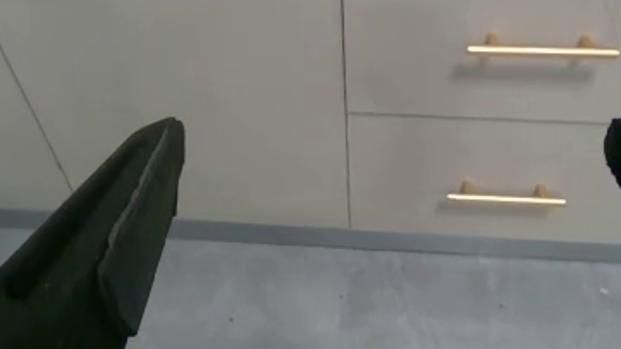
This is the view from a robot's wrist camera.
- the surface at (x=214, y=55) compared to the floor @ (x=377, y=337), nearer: surface at (x=214, y=55)
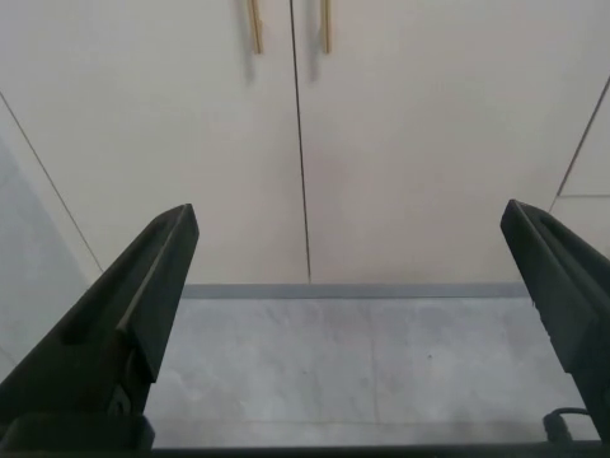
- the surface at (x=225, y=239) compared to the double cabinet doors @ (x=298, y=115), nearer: double cabinet doors @ (x=298, y=115)
